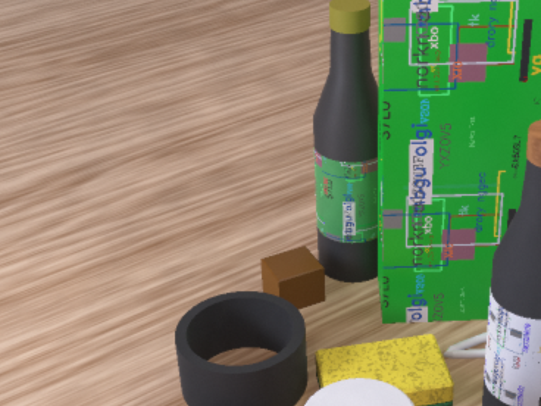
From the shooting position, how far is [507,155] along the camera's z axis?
0.742m

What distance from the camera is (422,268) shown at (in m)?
0.797

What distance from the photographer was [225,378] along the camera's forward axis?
721 mm

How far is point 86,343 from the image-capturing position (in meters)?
0.830

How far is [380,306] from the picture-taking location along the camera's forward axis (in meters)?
0.846

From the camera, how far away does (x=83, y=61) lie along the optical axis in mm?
1269

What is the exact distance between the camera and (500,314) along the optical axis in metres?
0.656

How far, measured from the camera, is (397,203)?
2.515ft
